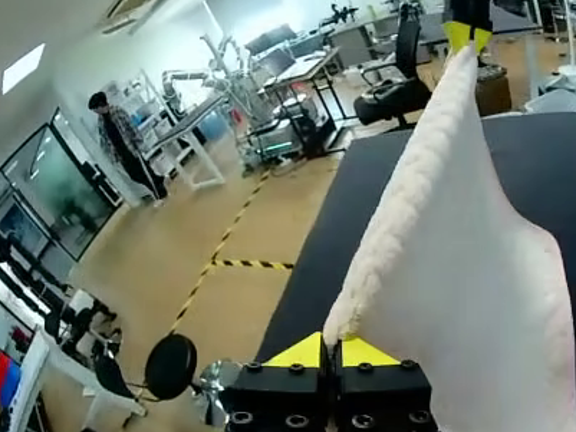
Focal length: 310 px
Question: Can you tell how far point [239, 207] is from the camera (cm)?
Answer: I'd say 262.4cm.

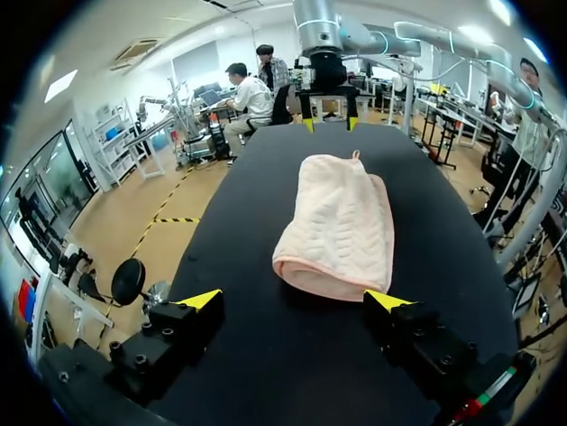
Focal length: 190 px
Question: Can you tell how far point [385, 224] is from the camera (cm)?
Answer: I'd say 32.8cm.

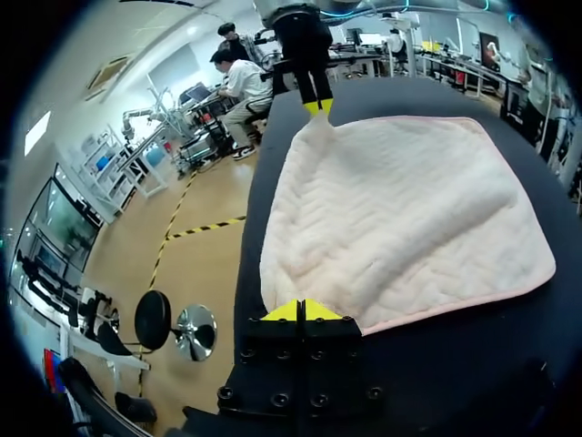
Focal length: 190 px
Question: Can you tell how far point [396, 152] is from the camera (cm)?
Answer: I'd say 23.5cm.

